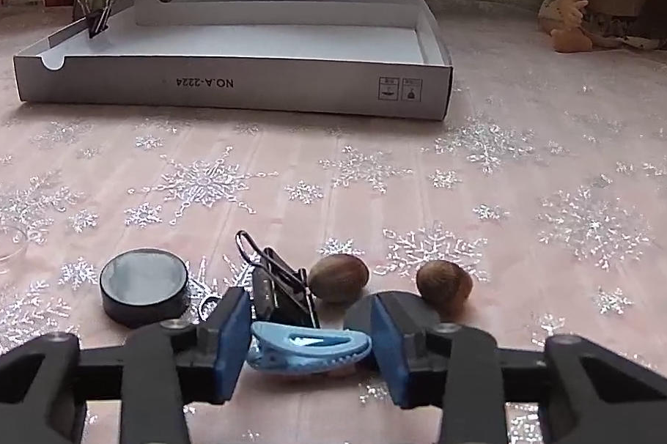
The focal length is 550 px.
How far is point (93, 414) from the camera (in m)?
0.144
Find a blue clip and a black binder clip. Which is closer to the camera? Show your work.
Blue clip: pixel (280, 349), depth ~ 15.2 cm
Black binder clip: pixel (280, 290), depth ~ 18.7 cm
Comparison: 15.2 < 18.7
Answer: blue clip
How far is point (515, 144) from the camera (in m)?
0.310
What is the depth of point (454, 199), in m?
0.258
